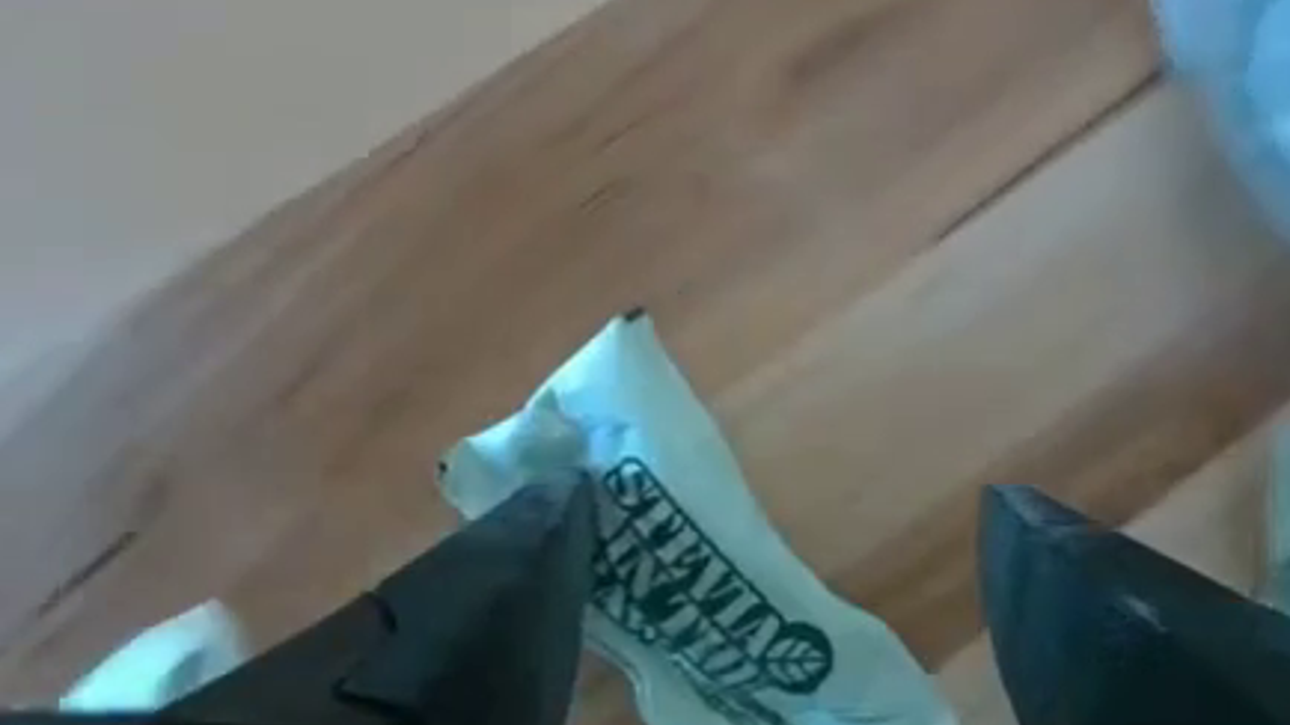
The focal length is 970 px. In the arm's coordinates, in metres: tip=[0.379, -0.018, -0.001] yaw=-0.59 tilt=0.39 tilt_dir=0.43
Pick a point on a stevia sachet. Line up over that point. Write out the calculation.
Stevia sachet: pixel (702, 598)
Spot straight below the gripper: (797, 531)
Gap right in the picture ≈ -0.011 m
Gap up in the picture ≈ -0.006 m
Picture right, in the arm's axes = (cos(yaw), sin(yaw)) = (cos(-0.59), sin(-0.59)) = (0.831, -0.556)
Picture up, in the arm's axes = (-sin(yaw), cos(yaw)) = (0.556, 0.831)
Move = gap right × picture right + gap up × picture up = -0.011 × (0.831, -0.556) + (-0.006) × (0.556, 0.831) = (-0.012, 0.001) m
New position = tip + move = (0.379, -0.018) + (-0.012, 0.001) = (0.367, -0.017) m
Distance to move = √((-0.012)² + 0.001²) = 0.012 m
Lined up to begin with (within 0.02 m)? 0.012 < 0.02, so yes
